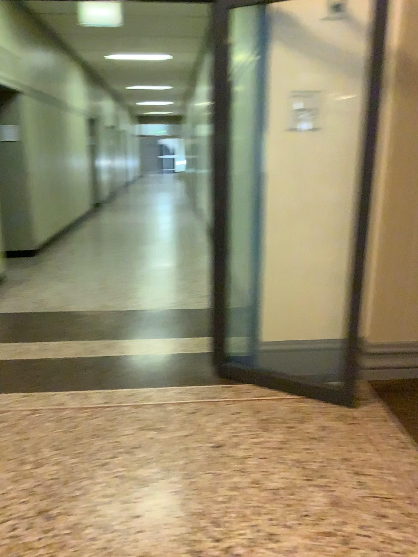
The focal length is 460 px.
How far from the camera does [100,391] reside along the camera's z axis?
2.89 m

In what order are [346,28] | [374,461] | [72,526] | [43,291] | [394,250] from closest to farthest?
[72,526], [374,461], [346,28], [394,250], [43,291]

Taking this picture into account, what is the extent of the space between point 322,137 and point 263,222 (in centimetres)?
62

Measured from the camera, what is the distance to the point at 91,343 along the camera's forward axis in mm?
3609

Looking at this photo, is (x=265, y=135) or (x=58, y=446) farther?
(x=265, y=135)

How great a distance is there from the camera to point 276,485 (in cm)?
209

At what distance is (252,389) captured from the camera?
294cm

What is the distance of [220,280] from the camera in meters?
2.94

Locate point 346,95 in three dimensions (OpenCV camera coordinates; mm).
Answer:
(819, -1048, 2746)

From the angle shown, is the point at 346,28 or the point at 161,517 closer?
the point at 161,517

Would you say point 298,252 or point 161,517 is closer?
point 161,517

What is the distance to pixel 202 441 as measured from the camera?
240 cm

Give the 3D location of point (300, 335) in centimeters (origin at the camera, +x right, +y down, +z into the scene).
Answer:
(63, 43, 316)

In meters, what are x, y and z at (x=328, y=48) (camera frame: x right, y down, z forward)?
(0.71, -1.32, 2.71)

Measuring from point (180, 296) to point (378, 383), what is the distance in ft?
7.33

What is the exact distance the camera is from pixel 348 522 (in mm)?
1879

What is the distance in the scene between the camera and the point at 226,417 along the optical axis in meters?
2.62

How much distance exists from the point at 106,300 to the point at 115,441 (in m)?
2.40

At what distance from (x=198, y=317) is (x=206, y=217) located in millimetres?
1449

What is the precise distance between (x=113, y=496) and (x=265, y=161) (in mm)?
2002

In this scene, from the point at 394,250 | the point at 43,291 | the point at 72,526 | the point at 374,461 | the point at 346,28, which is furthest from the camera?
the point at 43,291

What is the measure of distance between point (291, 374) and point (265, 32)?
214cm

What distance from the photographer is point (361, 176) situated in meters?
2.54
